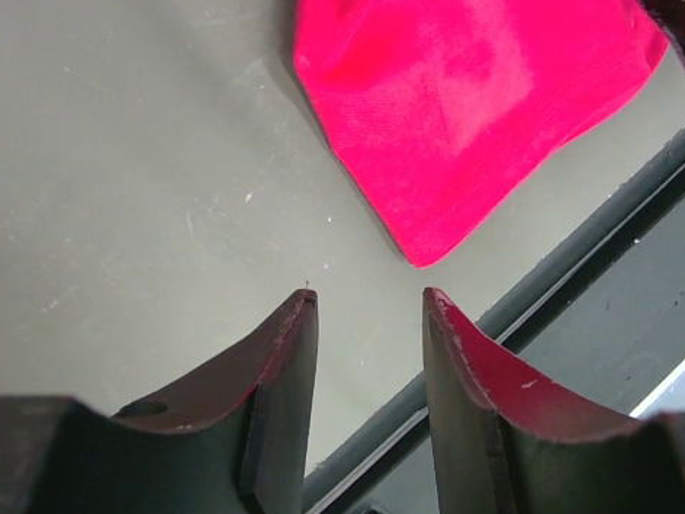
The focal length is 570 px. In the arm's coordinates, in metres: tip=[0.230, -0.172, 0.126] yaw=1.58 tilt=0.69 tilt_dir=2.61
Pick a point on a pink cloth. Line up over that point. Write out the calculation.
Pink cloth: at (475, 29)
Spot straight below the gripper: (270, 205)
Offset right in the picture ≈ 0.092 m
Offset up in the picture ≈ 0.073 m
Picture right, in the arm's axes = (cos(yaw), sin(yaw)) = (cos(1.58), sin(1.58)) = (-0.009, 1.000)
Picture up, in the arm's axes = (-sin(yaw), cos(yaw)) = (-1.000, -0.009)
Move = offset right × picture right + offset up × picture up = 0.092 × (-0.009, 1.000) + 0.073 × (-1.000, -0.009) = (-0.074, 0.091) m
New position = tip + move = (0.230, -0.172) + (-0.074, 0.091) = (0.156, -0.081) m
Distance to move = √((-0.074)² + 0.091²) = 0.117 m
Lined up before moving (within 0.02 m)? 0.117 ≥ 0.02, so no
